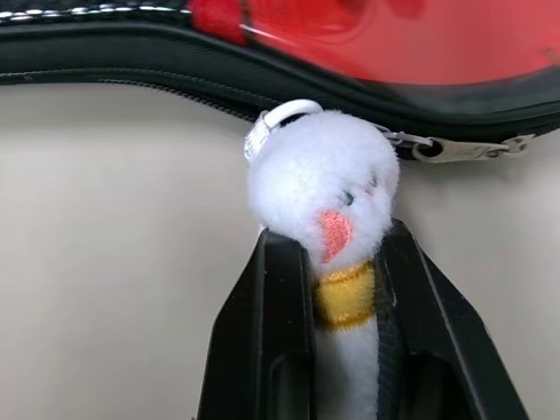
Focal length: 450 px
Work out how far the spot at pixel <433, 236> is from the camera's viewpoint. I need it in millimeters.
Approx. 123 millimeters

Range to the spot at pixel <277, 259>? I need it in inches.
Approx. 2.9 inches

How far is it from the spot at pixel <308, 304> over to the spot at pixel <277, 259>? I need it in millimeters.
Approx. 10 millimeters

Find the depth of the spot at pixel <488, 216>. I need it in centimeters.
Approx. 12.8 centimeters

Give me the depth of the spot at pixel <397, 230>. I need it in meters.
Approx. 0.078 meters

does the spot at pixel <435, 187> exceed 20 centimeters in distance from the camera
No

